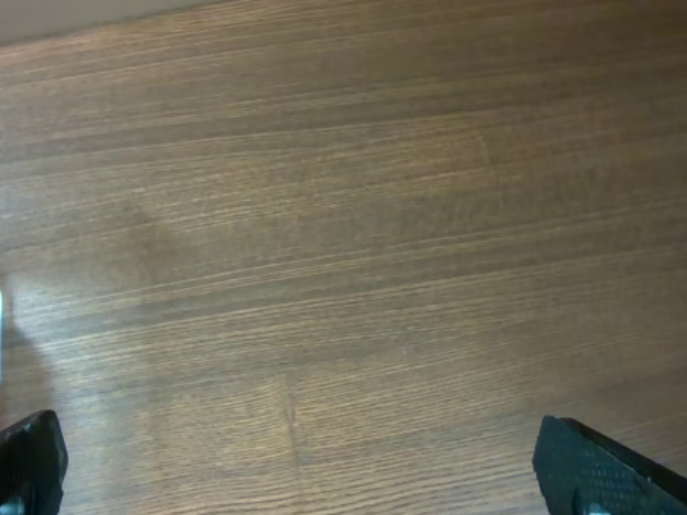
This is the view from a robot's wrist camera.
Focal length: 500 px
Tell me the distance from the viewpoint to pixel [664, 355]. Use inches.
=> About 12.9 in
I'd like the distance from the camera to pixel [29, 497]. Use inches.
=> About 3.1 in
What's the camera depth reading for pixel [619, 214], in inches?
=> About 13.9 in
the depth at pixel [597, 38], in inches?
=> About 15.4 in
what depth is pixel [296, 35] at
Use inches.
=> About 14.9 in
